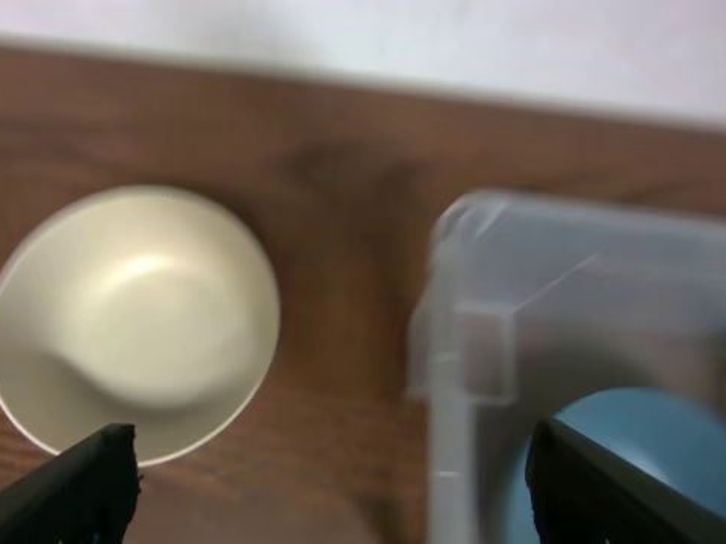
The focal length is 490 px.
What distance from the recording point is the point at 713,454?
0.289m

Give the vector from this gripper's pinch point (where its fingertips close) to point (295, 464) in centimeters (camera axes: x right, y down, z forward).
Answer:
(-3.7, 9.6, 23.4)

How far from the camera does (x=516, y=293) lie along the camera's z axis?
0.357 meters

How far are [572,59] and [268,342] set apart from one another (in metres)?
0.344

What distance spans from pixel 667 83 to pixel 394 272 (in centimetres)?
29.5

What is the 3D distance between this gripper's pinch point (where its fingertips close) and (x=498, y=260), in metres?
0.237

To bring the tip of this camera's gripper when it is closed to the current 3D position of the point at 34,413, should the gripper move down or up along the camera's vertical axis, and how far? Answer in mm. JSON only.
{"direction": "down", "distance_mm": 47}

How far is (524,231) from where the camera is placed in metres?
0.278

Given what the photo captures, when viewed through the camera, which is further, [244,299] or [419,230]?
[419,230]

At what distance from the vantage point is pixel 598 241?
282 millimetres

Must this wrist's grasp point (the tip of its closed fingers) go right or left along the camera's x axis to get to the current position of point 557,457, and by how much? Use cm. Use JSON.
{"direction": "right", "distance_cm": 4.0}

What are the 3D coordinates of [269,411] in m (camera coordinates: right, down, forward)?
(-0.065, 0.098, 0.339)

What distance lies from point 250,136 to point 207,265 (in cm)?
13.1

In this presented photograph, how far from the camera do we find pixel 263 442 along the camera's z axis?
1.084ft

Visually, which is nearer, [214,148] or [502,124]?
[214,148]

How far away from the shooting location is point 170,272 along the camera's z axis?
35.8 centimetres

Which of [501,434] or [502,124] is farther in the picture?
[502,124]

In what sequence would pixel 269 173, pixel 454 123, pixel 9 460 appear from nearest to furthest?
pixel 9 460
pixel 269 173
pixel 454 123

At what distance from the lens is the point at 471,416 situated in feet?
1.170

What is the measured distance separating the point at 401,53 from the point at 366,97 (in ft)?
0.160

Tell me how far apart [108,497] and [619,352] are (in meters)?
0.391

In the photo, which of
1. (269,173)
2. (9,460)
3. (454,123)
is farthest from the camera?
(454,123)

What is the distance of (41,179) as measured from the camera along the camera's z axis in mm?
376

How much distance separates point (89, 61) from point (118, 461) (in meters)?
0.454

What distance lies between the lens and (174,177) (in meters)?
0.394

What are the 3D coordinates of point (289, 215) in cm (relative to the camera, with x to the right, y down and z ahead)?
(-6.0, -4.6, 39.8)

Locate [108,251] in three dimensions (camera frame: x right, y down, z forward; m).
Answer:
(-0.180, -0.014, 0.333)
